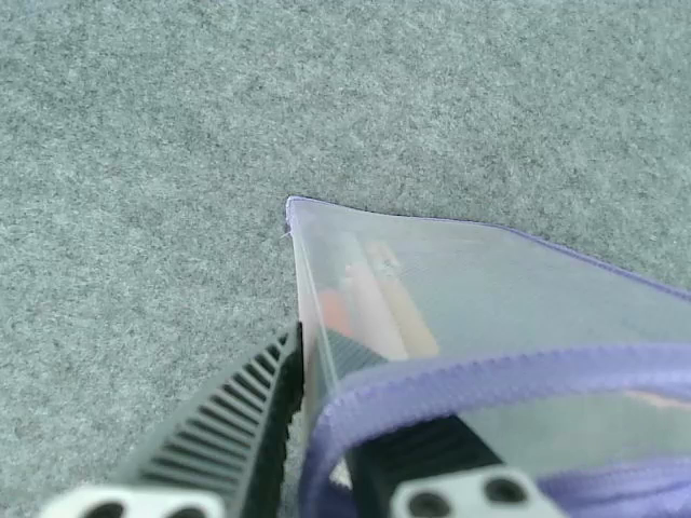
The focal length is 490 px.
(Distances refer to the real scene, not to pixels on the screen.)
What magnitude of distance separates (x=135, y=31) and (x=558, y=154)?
0.274m

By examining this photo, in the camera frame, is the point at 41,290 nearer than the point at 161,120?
Yes

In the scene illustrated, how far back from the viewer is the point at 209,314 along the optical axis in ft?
0.890

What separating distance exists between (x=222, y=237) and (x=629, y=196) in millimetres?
267

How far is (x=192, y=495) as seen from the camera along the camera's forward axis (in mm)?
74

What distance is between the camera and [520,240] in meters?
0.304

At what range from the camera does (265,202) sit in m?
0.285

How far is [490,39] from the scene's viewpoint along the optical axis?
0.327 m

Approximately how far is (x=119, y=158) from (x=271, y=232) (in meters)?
0.094

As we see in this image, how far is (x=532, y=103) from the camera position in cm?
32.6

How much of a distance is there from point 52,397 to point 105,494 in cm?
21.6

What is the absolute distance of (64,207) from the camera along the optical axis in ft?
0.874

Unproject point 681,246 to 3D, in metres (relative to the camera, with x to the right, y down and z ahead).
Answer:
(0.228, -0.009, 0.330)

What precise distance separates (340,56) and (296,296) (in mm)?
153

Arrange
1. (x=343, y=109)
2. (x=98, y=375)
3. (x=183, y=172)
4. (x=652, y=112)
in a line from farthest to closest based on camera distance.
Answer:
(x=652, y=112) → (x=343, y=109) → (x=183, y=172) → (x=98, y=375)

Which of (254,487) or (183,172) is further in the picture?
(183,172)

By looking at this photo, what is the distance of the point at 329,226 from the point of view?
0.871ft

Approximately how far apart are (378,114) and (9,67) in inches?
8.35

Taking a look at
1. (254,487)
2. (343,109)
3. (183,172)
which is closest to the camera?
(254,487)

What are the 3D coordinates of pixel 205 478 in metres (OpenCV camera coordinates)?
(-0.023, 0.036, 0.081)

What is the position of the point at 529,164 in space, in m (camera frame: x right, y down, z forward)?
(0.121, -0.062, 0.319)

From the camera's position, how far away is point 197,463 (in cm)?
8.4
